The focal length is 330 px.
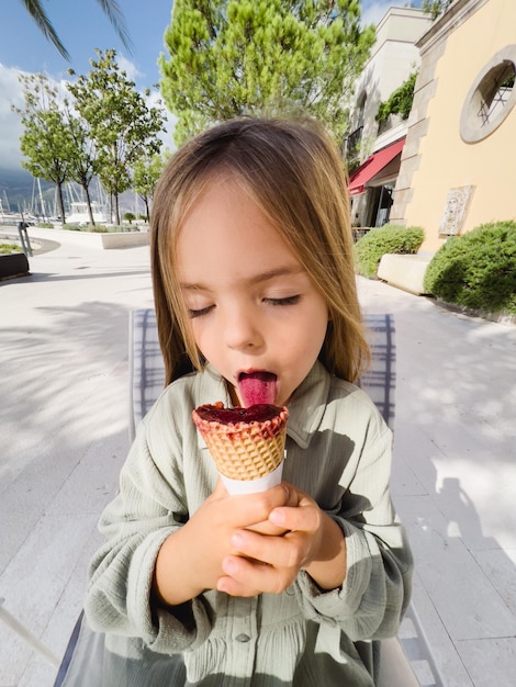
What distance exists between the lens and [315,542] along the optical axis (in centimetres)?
66

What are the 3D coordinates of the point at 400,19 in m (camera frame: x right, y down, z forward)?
(5.91, -13.49, 13.85)

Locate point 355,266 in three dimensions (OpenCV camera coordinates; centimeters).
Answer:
(28, -23, 97)

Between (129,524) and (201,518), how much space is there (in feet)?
1.00

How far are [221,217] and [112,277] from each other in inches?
373

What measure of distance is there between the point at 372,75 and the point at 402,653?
20.2m

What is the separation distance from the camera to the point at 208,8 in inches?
444

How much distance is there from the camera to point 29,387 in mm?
3441

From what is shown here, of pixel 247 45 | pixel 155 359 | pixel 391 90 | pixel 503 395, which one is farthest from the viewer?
pixel 391 90

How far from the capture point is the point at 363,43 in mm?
12008

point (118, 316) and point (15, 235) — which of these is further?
point (15, 235)

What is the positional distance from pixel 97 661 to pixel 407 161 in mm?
11182

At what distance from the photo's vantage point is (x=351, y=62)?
1219cm

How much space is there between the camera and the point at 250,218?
729mm

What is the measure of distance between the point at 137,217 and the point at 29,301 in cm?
3472

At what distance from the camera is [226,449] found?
60cm

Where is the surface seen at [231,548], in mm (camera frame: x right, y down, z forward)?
(-51, 386, 627)

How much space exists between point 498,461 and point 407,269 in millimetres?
5994

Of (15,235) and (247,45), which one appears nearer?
(247,45)

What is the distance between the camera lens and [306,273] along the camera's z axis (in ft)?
2.52

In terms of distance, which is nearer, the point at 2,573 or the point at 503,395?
the point at 2,573

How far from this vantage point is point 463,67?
7.15 m

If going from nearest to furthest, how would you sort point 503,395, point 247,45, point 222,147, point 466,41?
point 222,147, point 503,395, point 466,41, point 247,45
